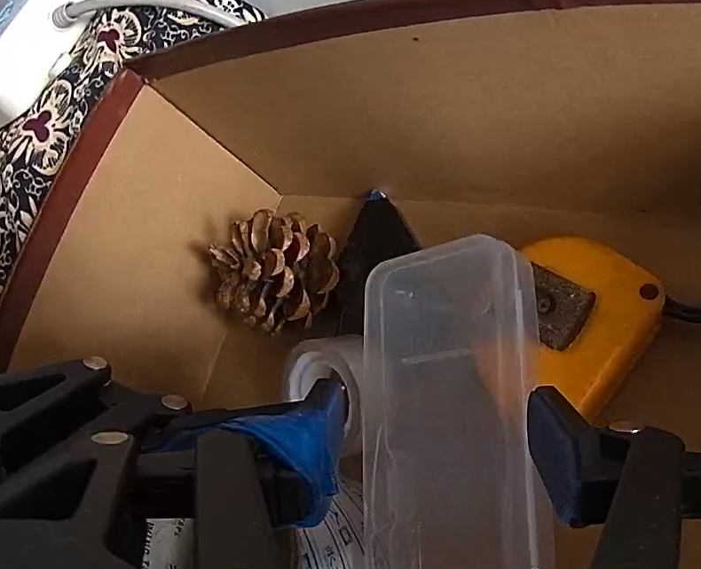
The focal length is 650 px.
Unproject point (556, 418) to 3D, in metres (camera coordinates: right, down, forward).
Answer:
(0.036, 0.024, 0.111)

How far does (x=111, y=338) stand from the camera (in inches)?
10.34

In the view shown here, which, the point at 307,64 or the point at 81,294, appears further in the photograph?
the point at 81,294

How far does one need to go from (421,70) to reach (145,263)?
0.476 ft

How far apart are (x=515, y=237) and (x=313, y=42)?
104mm

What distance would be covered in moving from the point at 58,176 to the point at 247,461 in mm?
191

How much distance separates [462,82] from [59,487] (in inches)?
6.22

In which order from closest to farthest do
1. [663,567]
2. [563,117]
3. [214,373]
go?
[663,567]
[563,117]
[214,373]

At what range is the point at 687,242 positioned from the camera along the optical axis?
0.20 meters

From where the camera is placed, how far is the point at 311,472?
0.337 feet

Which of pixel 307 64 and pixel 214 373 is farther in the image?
pixel 214 373

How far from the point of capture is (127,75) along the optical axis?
0.25m

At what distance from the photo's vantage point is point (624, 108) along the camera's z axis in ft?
0.56

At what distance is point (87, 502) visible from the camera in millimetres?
74

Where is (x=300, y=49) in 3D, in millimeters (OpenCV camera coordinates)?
(-17, -75, 204)

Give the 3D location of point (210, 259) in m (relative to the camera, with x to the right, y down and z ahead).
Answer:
(-0.064, -0.011, 0.297)

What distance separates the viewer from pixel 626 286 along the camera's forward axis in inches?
7.55

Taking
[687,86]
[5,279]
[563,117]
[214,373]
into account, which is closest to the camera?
[687,86]

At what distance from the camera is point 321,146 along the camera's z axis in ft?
0.85

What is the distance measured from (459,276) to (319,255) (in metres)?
0.10

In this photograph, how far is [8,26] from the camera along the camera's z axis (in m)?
0.27

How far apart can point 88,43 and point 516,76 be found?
0.20m

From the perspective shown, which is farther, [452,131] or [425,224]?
[425,224]
